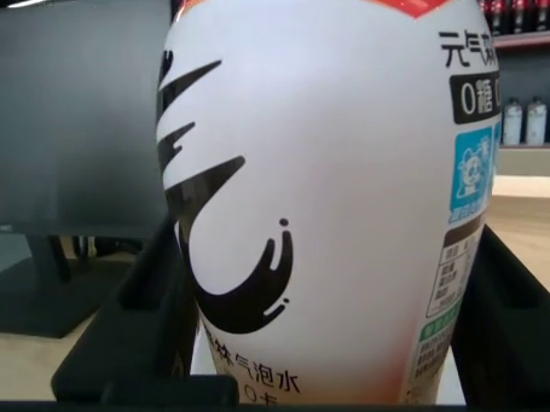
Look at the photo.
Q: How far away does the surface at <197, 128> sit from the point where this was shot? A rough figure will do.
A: about 7 centimeters
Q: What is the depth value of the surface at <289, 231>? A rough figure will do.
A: about 7 centimeters
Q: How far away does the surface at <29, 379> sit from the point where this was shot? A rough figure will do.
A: about 44 centimeters
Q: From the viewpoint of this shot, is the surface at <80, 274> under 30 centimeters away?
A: no
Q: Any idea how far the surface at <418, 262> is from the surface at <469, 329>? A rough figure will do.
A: about 3 centimeters
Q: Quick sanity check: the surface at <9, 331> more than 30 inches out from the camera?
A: no
